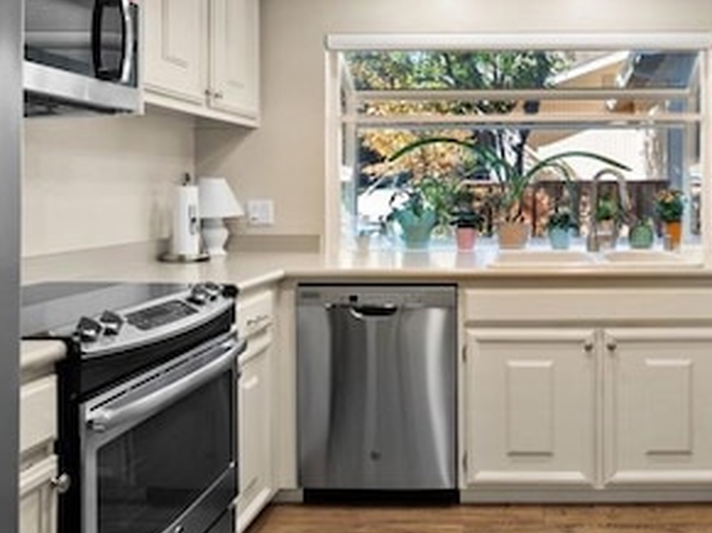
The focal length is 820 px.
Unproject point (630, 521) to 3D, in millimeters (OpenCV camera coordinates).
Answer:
(956, 890, 2839)

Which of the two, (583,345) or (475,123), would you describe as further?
(475,123)

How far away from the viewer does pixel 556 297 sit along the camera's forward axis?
2.91 metres

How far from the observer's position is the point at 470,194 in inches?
145

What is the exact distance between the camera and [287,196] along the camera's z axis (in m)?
3.71

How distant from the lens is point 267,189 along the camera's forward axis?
3715mm

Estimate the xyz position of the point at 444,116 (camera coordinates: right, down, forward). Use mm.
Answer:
(397, -679, 3649)

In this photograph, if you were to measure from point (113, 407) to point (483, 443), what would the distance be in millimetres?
1531

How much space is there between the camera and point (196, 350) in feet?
7.55

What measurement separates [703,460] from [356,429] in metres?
1.26

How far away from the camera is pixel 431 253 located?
359 cm

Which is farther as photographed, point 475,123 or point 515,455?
point 475,123

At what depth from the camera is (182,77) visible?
286cm

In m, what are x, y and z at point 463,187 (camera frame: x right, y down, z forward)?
(0.49, -0.36, 3.69)

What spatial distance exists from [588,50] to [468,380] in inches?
59.9

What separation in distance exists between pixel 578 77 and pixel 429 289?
1.29m

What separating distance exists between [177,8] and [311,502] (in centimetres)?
183

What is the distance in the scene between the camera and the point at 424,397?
3.04 m

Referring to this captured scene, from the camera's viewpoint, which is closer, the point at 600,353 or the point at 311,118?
the point at 600,353

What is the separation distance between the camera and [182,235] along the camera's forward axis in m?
3.37

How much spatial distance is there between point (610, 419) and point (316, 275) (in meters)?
1.18
